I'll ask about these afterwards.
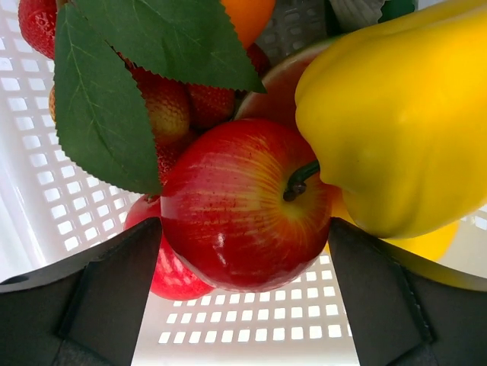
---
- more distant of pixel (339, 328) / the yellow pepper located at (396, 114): pixel (339, 328)
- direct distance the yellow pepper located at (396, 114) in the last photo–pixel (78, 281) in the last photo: 97 millimeters
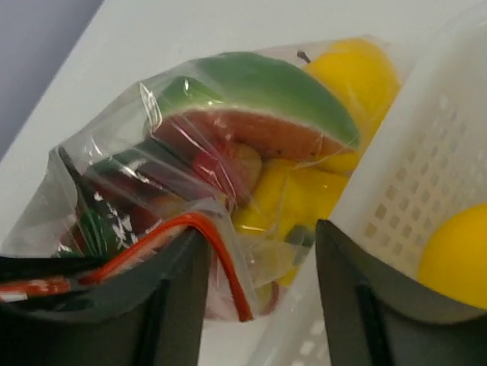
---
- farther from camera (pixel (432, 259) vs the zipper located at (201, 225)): pixel (432, 259)
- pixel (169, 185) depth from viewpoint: 177 millimeters
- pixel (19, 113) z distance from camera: 674 millimeters
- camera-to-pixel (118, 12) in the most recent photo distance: 595 millimeters
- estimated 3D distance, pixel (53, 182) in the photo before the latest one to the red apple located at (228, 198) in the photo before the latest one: 119 millimeters
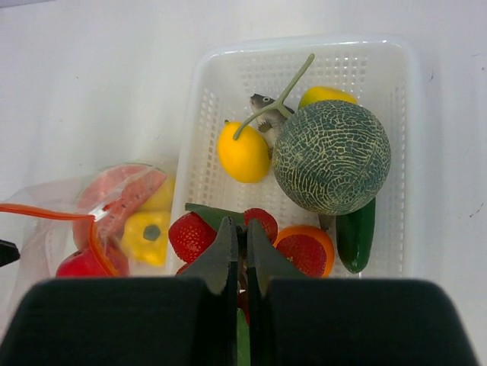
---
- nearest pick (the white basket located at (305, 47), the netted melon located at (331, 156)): the netted melon
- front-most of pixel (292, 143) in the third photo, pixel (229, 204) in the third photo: pixel (292, 143) in the third photo
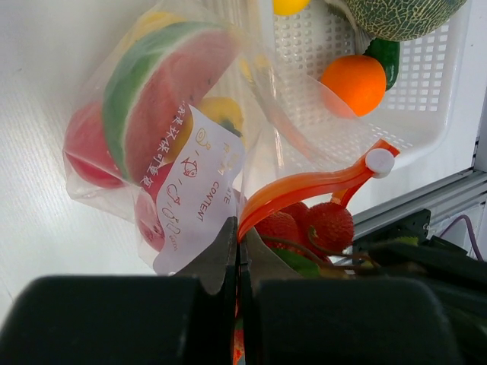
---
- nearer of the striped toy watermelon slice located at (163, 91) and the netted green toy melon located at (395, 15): the striped toy watermelon slice
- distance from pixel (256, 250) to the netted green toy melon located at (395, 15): 280 millimeters
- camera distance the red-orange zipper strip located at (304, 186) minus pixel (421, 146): -230 millimeters
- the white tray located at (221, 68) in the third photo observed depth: 390 millimeters
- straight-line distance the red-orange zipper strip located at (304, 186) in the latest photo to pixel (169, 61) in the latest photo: 145 millimeters
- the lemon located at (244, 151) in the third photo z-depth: 375 millimeters
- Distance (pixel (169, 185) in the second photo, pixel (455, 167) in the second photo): 147 millimeters
